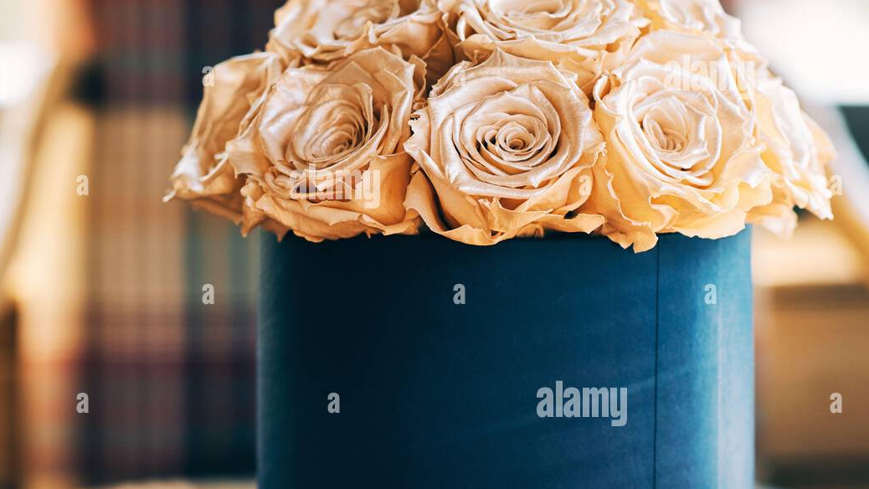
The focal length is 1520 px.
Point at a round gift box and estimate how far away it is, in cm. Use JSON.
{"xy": [502, 395], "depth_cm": 56.2}
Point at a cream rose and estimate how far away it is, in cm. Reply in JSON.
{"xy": [676, 145], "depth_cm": 55.9}
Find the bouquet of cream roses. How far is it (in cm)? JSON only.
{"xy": [504, 102], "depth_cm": 55.1}
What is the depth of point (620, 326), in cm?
56.3
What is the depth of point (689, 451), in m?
0.575
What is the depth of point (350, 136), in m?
0.567
